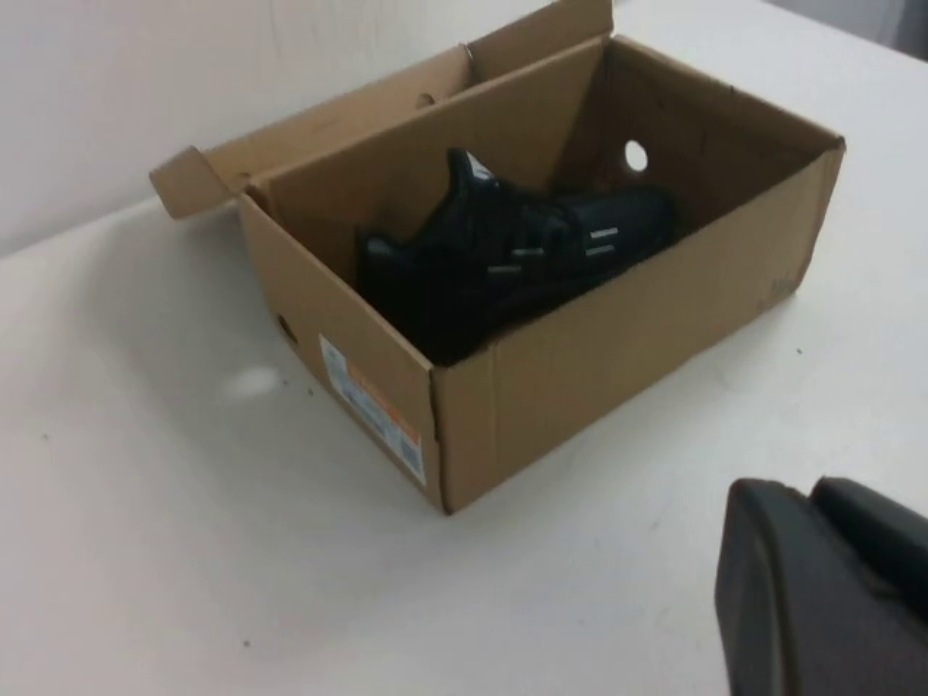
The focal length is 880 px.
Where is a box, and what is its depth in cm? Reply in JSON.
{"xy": [611, 364], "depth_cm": 50.7}
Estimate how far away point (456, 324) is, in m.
0.568
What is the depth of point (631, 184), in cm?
70.0
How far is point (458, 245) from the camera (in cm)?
55.1
